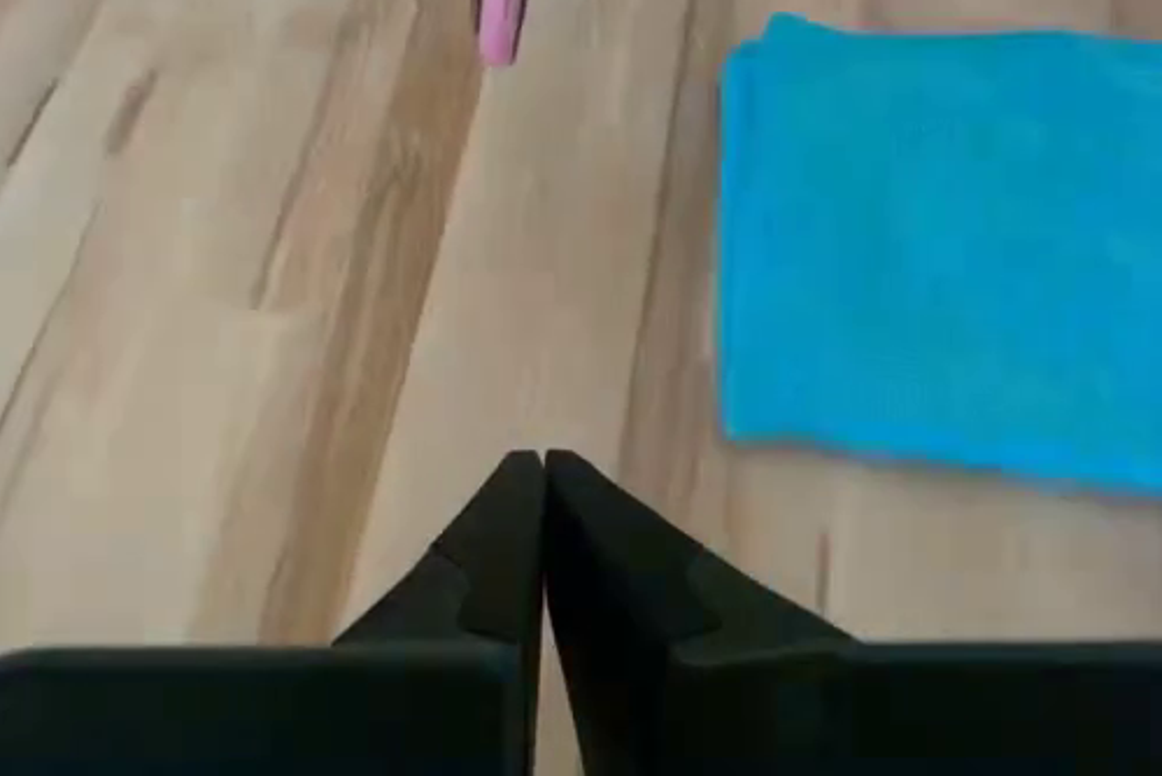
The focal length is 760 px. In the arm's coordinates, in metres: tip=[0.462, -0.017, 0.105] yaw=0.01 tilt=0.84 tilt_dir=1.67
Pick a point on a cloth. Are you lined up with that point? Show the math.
Cloth: at (967, 264)
Spot straight below the gripper: (558, 609)
Error right in the picture ≈ 0.121 m
Error up in the picture ≈ 0.088 m
Picture right, in the arm's axes = (cos(yaw), sin(yaw)) = (cos(0.01), sin(0.01)) = (1.000, 0.010)
Picture up, in the arm's axes = (-sin(yaw), cos(yaw)) = (-0.010, 1.000)
Move = error right * picture right + error up * picture up = 0.121 * (1.000, 0.010) + 0.088 * (-0.010, 1.000) = (0.120, 0.089) m
Target = tip + move = (0.462, -0.017) + (0.120, 0.089) = (0.582, 0.072) m
Length of the move = sqrt(0.120^2 + 0.089^2) = 0.149 m
Lined up (within 0.02 m)? 0.149 >= 0.02, so no
